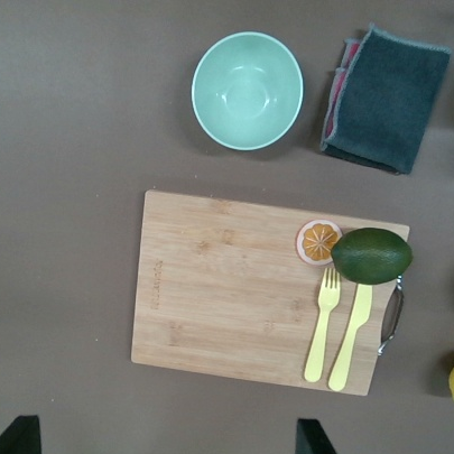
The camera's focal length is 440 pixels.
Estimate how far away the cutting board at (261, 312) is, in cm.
59.5
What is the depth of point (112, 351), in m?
0.62
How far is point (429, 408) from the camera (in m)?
0.60
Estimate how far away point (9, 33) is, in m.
0.52
